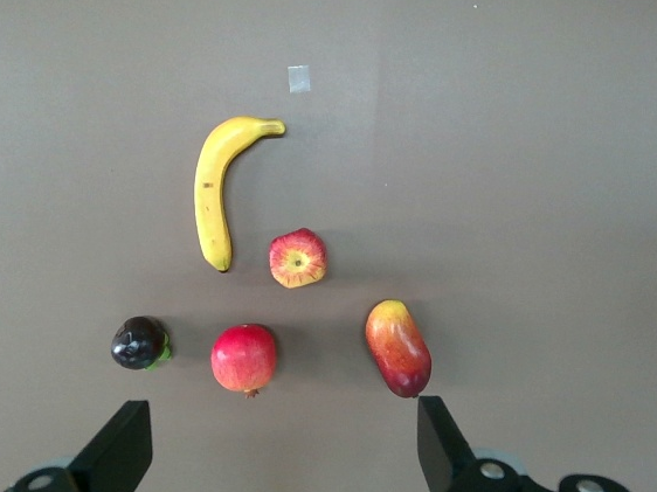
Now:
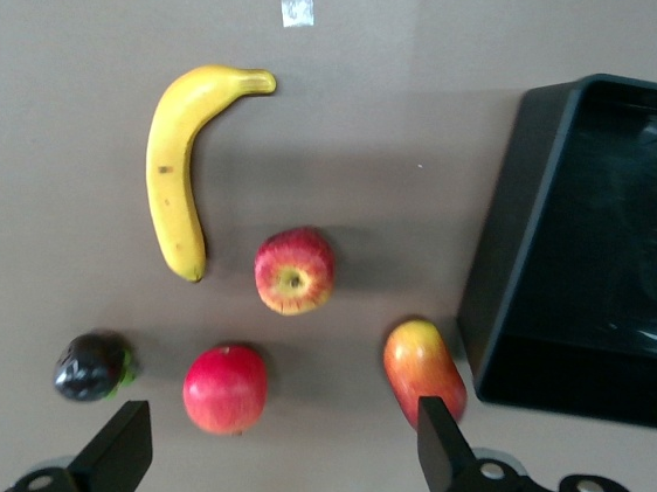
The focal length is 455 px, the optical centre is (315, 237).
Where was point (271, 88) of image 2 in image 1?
[282, 131]
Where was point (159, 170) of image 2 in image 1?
[204, 185]
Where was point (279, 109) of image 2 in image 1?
[287, 146]
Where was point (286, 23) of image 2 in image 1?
[292, 91]
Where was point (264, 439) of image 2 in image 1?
[272, 413]
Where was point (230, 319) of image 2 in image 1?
[248, 305]
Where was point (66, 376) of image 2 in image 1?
[121, 346]
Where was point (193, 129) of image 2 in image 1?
[228, 158]
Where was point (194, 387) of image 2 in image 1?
[220, 351]
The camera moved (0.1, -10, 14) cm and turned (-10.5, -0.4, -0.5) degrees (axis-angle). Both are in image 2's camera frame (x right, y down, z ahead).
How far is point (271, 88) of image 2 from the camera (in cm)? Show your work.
In image 1: (282, 131)
Lens distortion: small
Without the rotation = (282, 131) rotated by (10.5, 0.4, 0.5) degrees = (285, 38)
Shift in y = 38 - 88 = -50 px
Pixels from centre = 38 - 237 = -199 px
Depth = (focal length × move down - pixels from centre × move ahead) / shift = (455 × (-10) - (-199) × 14) / (-50) = (-4550 - (-2786)) / (-50) = -1764 / (-50) = 35.3 cm
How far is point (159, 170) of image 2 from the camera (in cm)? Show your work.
In image 1: (204, 185)
Lens distortion: small
Without the rotation = (204, 185) rotated by (10.5, 0.4, 0.5) degrees = (204, 97)
Shift in y = 97 - 170 = -73 px
Pixels from centre = 97 - 237 = -140 px
Depth = (focal length × move down - pixels from centre × move ahead) / shift = (455 × (-10) - (-140) × 14) / (-73) = (-4550 - (-1960)) / (-73) = -2590 / (-73) = 35.5 cm
